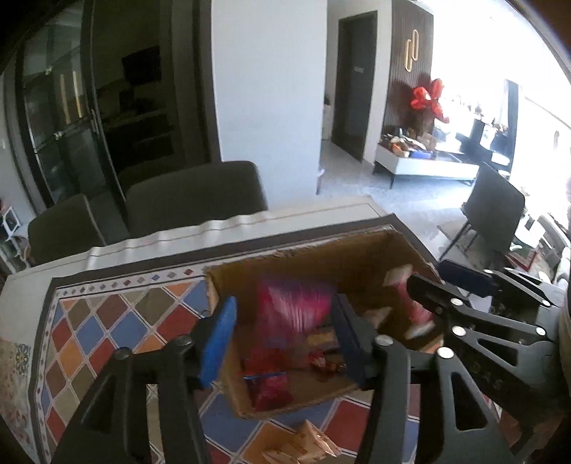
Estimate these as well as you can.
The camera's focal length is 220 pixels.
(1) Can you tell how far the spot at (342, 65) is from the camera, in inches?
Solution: around 91.6 inches
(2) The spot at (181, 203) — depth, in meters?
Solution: around 0.497 meters
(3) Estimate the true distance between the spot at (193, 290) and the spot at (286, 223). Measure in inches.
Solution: around 10.0 inches
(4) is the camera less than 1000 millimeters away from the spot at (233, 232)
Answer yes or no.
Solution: yes
